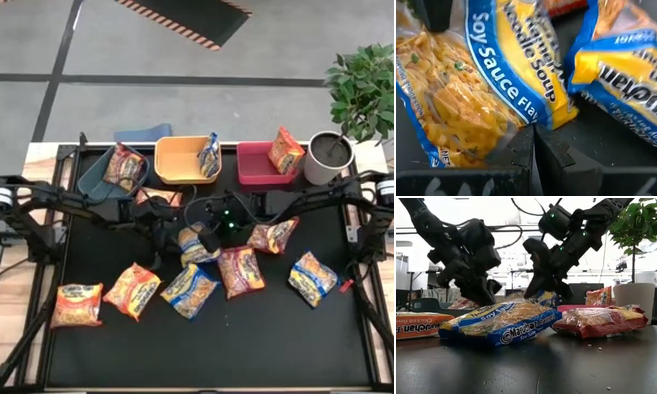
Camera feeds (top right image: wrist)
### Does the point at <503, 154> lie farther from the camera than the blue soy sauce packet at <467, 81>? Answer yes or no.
no

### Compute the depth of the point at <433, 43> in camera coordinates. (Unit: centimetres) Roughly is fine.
The camera is 10cm from the point at <433, 43>.

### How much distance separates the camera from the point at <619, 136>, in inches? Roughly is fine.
Looks like 6in.

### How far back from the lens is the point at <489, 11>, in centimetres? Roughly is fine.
About 10cm from the camera.

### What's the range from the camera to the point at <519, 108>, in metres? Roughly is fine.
0.10m or so.

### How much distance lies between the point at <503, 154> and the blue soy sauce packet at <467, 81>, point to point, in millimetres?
The distance is about 50mm.

